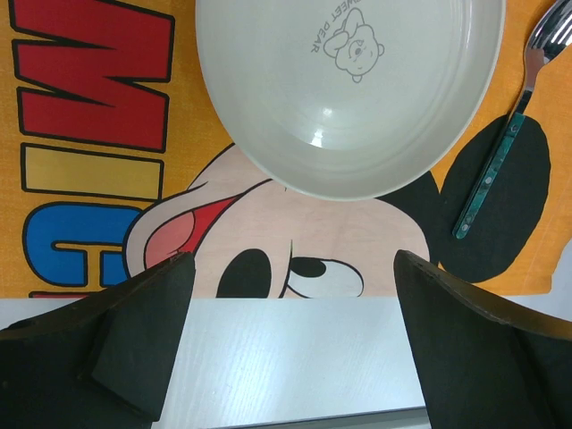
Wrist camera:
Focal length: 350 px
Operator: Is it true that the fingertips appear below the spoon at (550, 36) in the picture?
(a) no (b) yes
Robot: (b)
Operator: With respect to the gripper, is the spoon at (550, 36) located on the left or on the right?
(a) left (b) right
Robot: (b)
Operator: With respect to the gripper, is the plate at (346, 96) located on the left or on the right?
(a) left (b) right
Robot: (b)
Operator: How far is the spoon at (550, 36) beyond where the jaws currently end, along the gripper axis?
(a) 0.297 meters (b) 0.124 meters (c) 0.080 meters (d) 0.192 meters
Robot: (d)
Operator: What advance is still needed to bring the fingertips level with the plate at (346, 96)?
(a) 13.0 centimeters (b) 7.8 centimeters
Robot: (a)
